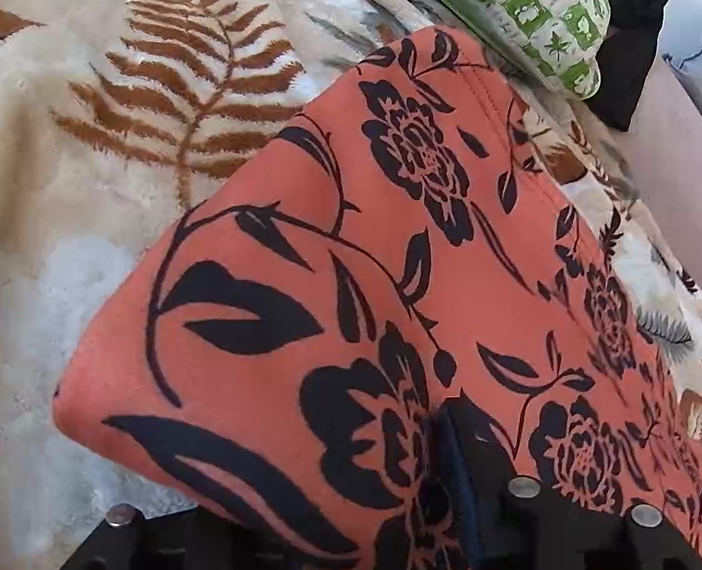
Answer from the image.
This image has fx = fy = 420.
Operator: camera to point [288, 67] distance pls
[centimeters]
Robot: Roughly 18.7 centimeters
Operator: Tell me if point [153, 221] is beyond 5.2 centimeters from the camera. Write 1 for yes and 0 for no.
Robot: 1
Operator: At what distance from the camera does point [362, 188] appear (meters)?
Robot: Roughly 0.125 meters
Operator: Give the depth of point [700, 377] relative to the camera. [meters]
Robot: Roughly 0.404 meters
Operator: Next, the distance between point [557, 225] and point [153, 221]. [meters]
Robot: Roughly 0.205 meters
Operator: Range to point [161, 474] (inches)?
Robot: Roughly 2.4 inches
